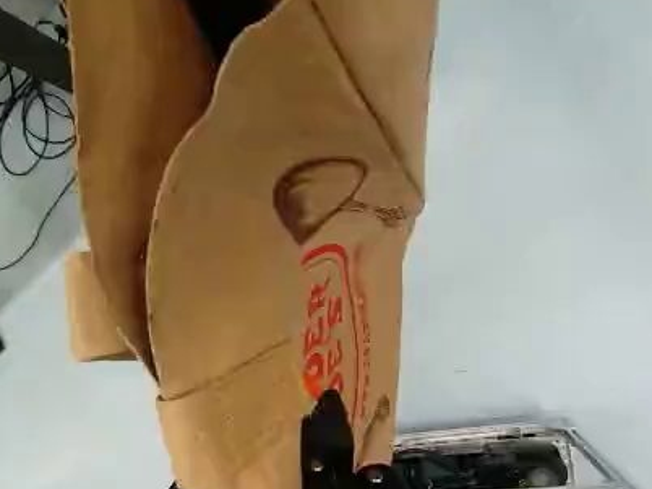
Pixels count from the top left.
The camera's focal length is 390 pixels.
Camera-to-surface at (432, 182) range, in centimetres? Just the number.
94.8
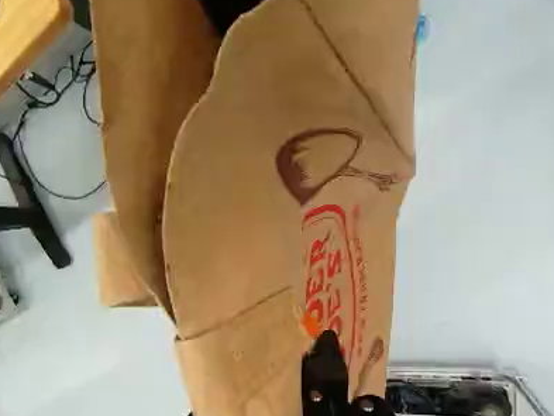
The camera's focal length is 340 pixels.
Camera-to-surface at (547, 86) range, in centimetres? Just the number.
89.5
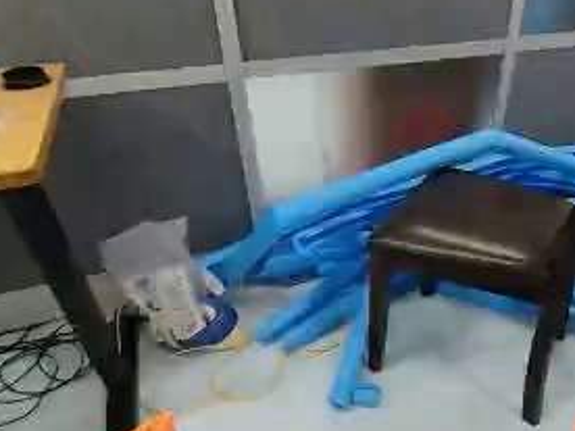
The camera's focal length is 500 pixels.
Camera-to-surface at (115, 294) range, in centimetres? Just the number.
164.4
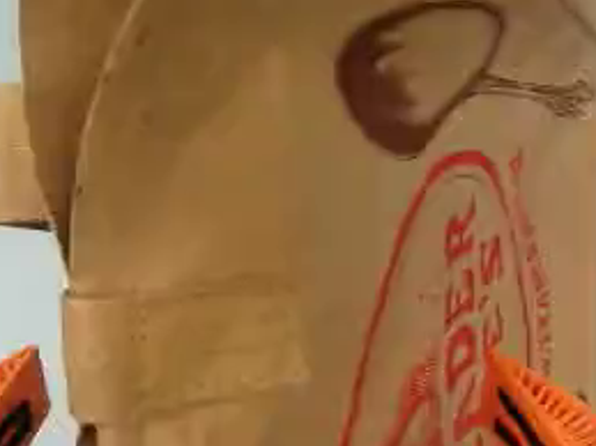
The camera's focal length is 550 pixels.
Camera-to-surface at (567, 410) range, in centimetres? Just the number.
14.7
